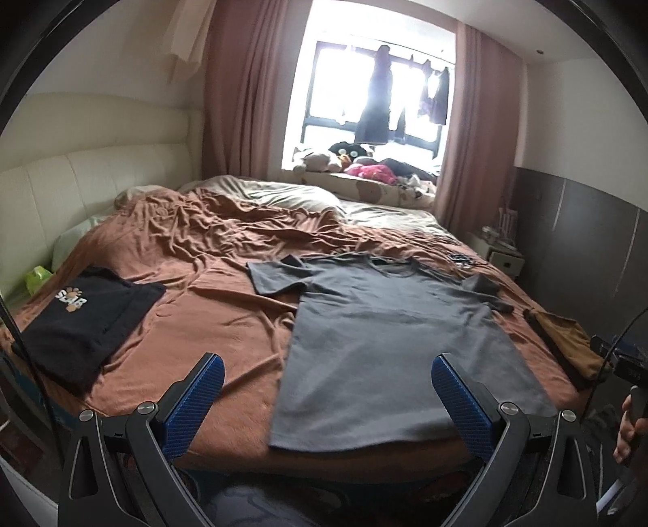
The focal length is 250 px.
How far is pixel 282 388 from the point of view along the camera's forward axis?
340mm

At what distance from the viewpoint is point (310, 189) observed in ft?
4.611

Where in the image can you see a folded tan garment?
(567, 341)

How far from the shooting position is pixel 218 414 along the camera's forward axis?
28.1 centimetres

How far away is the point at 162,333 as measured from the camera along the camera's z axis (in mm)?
396

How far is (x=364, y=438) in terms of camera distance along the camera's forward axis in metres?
0.265

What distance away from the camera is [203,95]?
51.64 inches

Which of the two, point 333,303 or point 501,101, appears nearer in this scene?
point 333,303

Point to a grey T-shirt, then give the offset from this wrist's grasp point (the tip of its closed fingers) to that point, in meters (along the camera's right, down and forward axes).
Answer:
[389,324], offset (0.141, 0.062, 0.404)

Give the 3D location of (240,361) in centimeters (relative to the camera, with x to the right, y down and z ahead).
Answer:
(-14.1, 13.3, 38.5)

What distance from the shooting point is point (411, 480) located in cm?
25.3

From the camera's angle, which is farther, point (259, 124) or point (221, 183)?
point (259, 124)

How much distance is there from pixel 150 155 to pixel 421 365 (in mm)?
1544

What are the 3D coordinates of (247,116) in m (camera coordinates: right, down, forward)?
(-0.534, -1.120, 1.379)

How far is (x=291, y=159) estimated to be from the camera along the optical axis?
1780 millimetres

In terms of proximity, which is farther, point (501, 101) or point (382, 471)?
point (501, 101)

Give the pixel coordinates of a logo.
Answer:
(71,299)

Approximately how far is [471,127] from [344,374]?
194.4 centimetres

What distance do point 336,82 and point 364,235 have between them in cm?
179.9

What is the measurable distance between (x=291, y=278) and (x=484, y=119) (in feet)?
6.285

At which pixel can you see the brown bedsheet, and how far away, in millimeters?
(195, 260), 681 millimeters
